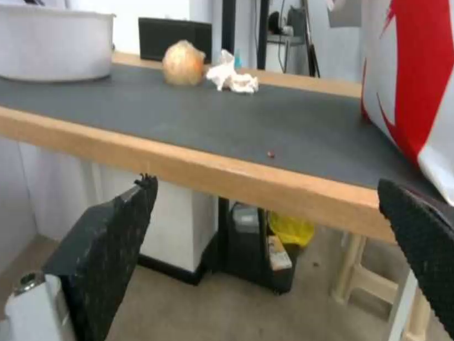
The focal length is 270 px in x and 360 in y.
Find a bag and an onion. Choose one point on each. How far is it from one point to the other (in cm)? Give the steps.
Bag: pixel (438, 82), depth ≈ 21.6 cm
Onion: pixel (184, 58), depth ≈ 54.9 cm
Gap across the image ≈ 31.3 cm
Depth gap = 54.9 - 21.6 = 33.3 cm
Total distance = sqrt(gap across the image^2 + depth gap^2) = sqrt(31.3^2 + 33.3^2) = 45.7 cm
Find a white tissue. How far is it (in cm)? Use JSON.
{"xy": [222, 75], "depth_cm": 54.1}
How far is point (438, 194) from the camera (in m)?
0.232
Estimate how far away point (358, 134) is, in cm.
36.9
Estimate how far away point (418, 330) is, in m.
1.065
